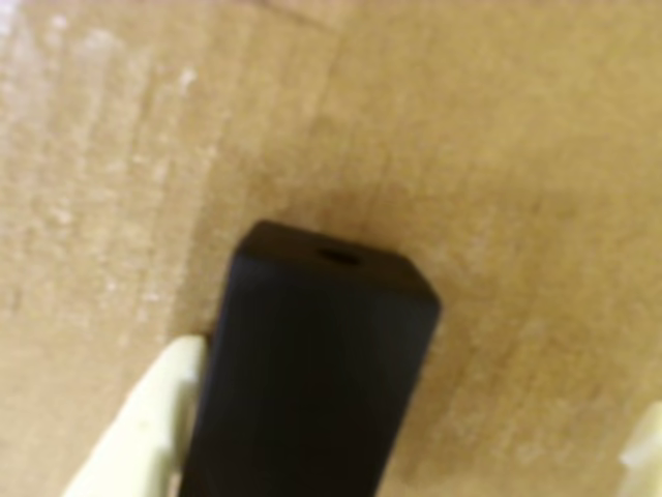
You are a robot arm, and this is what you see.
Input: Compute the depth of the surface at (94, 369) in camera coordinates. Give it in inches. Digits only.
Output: 4.4
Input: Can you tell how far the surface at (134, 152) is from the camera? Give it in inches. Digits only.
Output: 4.0
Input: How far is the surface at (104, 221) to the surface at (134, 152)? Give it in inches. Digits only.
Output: 0.4
